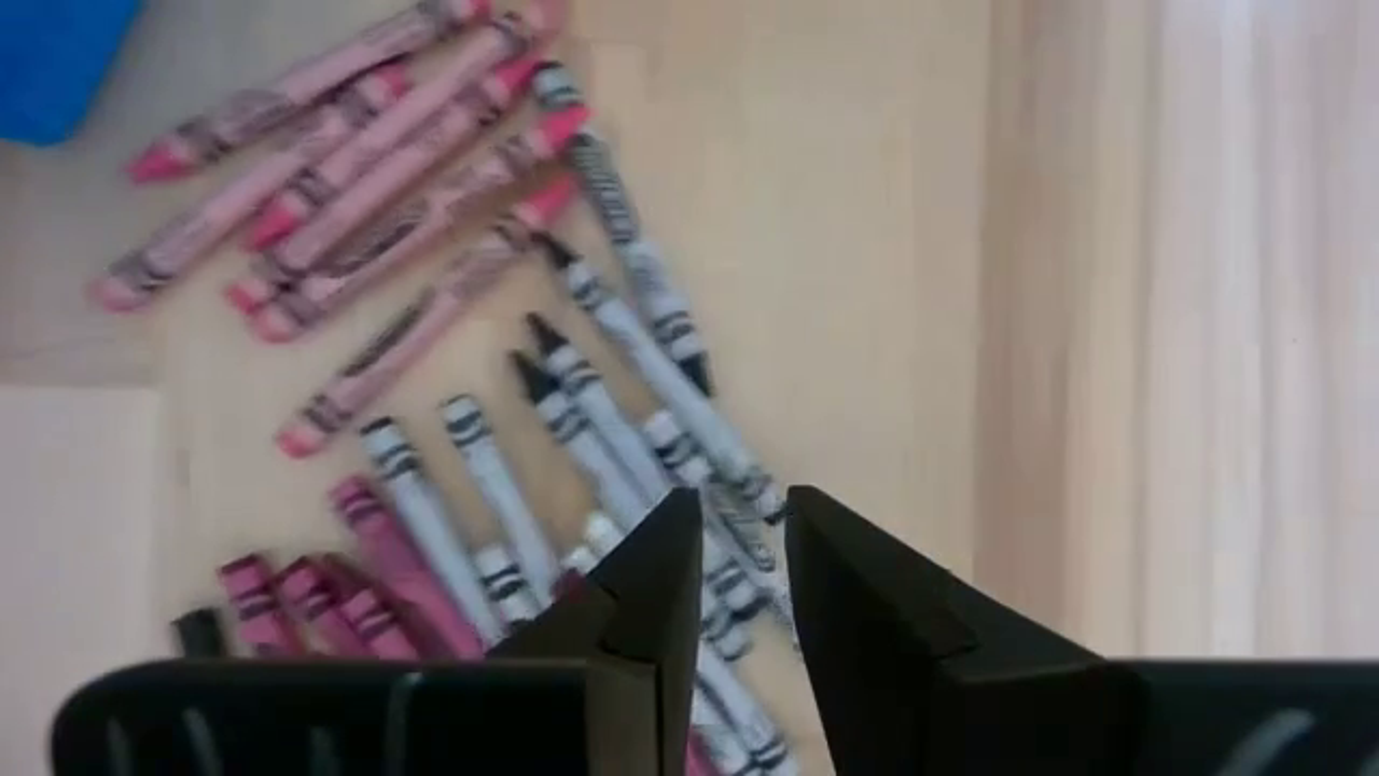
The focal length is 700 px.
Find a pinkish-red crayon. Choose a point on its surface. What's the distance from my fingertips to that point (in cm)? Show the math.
Where the fingertips would meet: at (754, 511), depth ≈ 10.9 cm
Pinkish-red crayon: at (470, 276), depth ≈ 16.9 cm
Forward = object depth − fingertip depth = 16.9 − 10.9 = 6.0 cm
Right of the fingertips ≈ -6.3 cm
Down from the fingertips ≈ -4.6 cm
Distance = √(forward² + right² + down²) = √(6.0² + (-6.3)² + (-4.6)²) = 9.8 cm
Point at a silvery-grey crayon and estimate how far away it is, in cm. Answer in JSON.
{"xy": [419, 503], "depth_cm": 16.3}
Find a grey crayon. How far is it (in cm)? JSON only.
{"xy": [466, 423], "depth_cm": 16.5}
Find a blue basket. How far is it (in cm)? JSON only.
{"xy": [35, 119], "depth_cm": 14.9}
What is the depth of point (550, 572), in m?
0.166
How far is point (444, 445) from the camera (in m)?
0.170
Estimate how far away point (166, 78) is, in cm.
16.2
